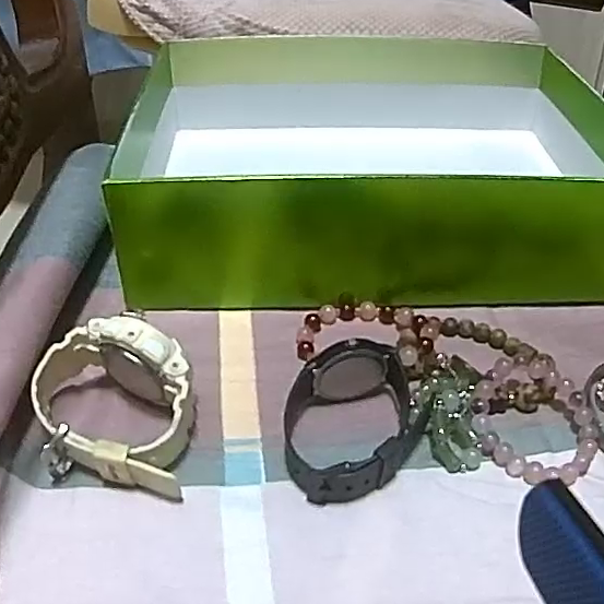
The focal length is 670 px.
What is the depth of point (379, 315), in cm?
31.5
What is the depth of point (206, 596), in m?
0.208
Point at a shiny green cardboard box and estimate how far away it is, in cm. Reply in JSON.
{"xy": [489, 139], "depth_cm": 45.1}
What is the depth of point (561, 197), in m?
0.276
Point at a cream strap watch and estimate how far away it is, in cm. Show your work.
Position in the image: (143, 360)
Opposite edges: (100, 476), (127, 314)
Size in the image = √((127 - 100)² + (476 - 314)²) = 164 px
Actual size ≈ 6.3 cm
Distance = focal length × actual size / size in the image = 670 × 6.3 / 164 = 25.7 cm
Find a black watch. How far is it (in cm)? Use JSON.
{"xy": [350, 370], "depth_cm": 26.6}
